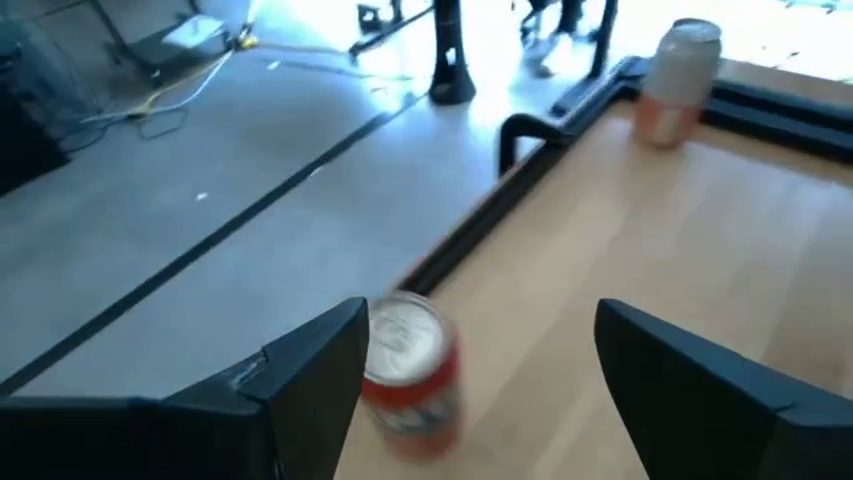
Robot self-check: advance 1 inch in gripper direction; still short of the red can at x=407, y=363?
Yes
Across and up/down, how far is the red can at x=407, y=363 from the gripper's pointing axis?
Move the gripper 0.8 inches left and 2.7 inches down.
